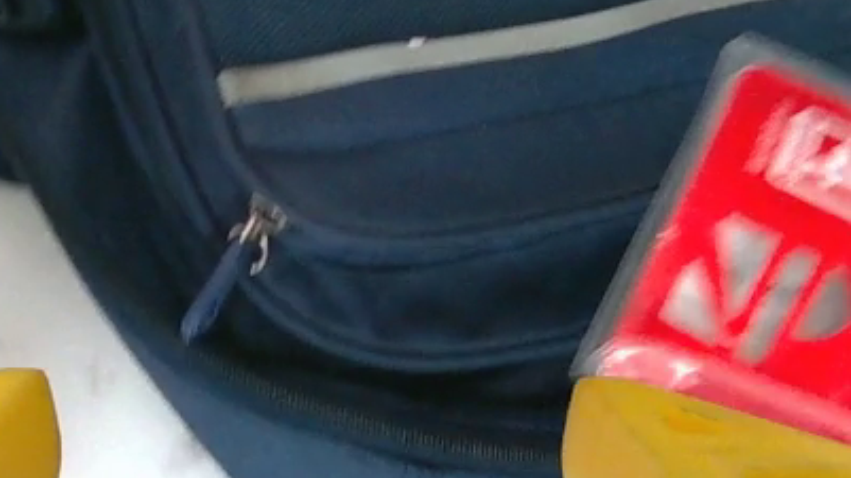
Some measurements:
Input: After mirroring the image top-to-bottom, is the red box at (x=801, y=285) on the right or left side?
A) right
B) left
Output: A
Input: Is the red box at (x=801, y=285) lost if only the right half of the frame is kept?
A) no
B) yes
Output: A
